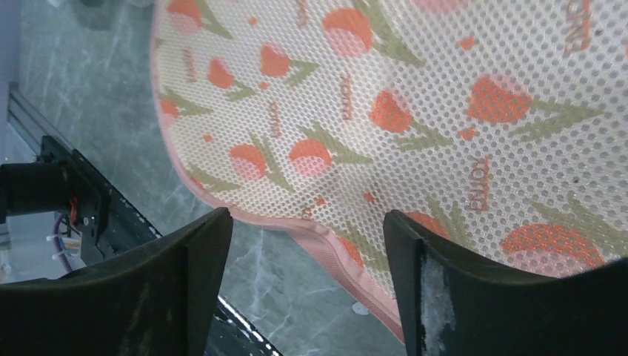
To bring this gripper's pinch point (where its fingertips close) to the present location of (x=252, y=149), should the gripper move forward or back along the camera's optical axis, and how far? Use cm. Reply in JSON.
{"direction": "forward", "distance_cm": 5.3}

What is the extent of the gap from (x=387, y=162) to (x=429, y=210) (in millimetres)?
29

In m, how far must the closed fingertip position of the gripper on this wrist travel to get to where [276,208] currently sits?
0.049

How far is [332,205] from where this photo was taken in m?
0.175

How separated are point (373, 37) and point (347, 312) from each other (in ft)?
0.512

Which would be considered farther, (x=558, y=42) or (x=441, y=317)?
(x=558, y=42)

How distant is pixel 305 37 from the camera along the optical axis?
16.9 cm

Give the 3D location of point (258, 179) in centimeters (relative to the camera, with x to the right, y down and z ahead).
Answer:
(-3.8, 0.2, 20.0)

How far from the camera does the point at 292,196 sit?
18.9cm

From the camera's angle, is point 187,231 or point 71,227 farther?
point 71,227

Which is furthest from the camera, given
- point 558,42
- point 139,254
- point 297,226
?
point 297,226

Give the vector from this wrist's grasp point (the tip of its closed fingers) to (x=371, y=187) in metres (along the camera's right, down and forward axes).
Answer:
(0.031, -0.013, 0.010)

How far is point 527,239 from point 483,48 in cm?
7.5

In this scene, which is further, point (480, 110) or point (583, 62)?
point (480, 110)

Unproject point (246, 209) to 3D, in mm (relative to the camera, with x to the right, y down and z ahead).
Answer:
(-46, 21, 205)

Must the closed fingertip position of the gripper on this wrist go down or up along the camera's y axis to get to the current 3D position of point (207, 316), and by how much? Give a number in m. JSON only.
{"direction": "down", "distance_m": 0.033}

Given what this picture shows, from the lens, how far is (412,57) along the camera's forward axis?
5.47 inches

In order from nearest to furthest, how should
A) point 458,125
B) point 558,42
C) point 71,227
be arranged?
1. point 558,42
2. point 458,125
3. point 71,227

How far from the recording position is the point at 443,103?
136mm

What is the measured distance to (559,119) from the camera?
114 millimetres

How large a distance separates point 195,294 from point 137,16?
317mm

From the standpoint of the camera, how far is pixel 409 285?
0.108 metres

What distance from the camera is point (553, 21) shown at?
0.364 ft

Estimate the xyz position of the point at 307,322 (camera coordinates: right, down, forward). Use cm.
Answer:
(-0.8, 9.9, 21.6)

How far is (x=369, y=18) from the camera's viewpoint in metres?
0.146

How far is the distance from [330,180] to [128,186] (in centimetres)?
27.3

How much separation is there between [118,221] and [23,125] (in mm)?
347
